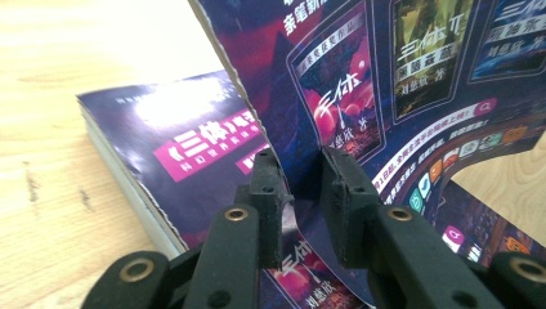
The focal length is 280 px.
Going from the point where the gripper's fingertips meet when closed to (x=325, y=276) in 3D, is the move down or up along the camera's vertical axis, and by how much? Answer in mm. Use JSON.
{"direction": "down", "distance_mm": 47}

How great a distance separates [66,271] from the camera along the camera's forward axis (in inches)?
5.05

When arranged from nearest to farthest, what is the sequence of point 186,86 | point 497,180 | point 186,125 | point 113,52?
point 186,125, point 186,86, point 113,52, point 497,180

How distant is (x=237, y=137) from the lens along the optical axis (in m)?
0.180

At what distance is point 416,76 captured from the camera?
0.121 meters

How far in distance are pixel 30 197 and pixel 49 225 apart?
0.021 m

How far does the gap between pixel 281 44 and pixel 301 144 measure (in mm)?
33

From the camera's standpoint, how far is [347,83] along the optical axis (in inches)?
3.86

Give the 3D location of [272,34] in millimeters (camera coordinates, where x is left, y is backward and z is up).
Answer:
(0, -73, 32)

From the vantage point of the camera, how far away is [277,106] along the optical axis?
0.268 feet

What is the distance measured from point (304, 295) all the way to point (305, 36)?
10.8 cm

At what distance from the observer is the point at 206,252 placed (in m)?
0.057

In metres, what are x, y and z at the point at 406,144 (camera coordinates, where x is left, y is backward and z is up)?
(-0.075, -0.158, 0.006)

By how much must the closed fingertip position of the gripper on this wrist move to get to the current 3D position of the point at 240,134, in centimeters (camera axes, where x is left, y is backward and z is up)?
(3.1, -7.0, 2.1)

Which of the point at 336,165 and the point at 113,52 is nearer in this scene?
the point at 336,165

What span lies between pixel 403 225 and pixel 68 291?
0.142 m

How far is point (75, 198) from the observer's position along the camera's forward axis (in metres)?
0.152

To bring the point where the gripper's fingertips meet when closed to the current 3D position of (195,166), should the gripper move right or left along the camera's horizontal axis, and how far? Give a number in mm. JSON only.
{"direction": "left", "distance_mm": 52}

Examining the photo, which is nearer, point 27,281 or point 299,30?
point 299,30

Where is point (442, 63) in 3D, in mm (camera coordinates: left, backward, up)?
(-74, -122, 40)

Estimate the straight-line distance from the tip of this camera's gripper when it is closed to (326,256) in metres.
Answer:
0.040

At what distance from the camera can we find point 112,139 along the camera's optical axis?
5.85 inches

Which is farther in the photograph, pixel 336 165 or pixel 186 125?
pixel 186 125

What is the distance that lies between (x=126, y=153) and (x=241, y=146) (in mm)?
64

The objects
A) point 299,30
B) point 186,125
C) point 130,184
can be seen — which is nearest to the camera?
point 299,30

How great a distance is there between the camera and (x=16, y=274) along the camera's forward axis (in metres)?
0.122
